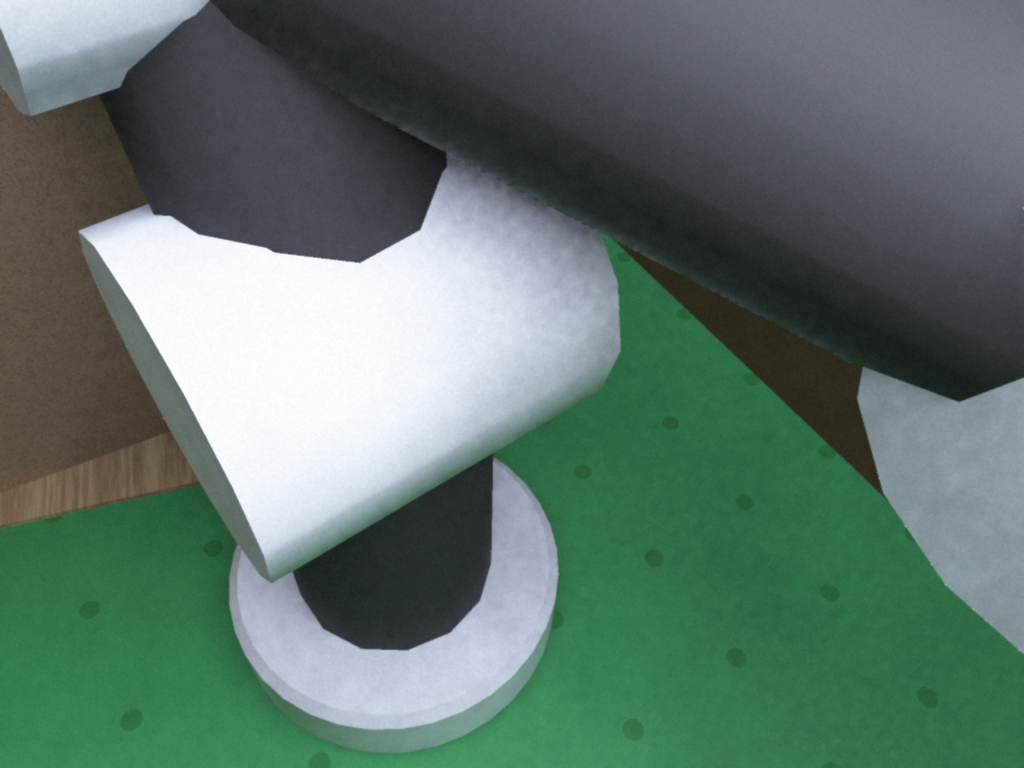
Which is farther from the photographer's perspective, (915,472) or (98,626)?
(98,626)

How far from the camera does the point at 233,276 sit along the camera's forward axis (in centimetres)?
19.7

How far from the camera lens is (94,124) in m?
0.31

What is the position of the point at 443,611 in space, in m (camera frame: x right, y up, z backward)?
(-0.025, -0.083, -0.326)

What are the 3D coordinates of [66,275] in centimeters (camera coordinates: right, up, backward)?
(-17.5, 4.3, -35.0)

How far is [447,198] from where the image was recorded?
0.715ft

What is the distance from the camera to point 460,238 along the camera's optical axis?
0.22 meters

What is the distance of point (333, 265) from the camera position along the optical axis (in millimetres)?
204

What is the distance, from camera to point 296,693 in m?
0.33

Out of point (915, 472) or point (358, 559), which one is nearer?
point (915, 472)

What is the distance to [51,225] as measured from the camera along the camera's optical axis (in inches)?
13.07

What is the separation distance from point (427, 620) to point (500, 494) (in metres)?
0.07

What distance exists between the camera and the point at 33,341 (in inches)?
14.33

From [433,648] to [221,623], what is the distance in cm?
10.2

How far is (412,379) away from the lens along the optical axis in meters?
0.21

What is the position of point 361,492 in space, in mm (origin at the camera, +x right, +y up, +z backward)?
(-36, -26, -216)

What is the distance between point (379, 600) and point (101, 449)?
0.20 m

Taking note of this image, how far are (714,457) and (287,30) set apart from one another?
0.32m

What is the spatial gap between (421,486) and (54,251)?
19.7cm

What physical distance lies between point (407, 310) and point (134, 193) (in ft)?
0.61

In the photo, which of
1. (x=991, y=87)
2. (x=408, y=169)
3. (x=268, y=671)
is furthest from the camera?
(x=268, y=671)

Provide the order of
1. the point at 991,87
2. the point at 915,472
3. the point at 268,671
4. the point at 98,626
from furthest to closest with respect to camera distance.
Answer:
the point at 98,626
the point at 268,671
the point at 915,472
the point at 991,87
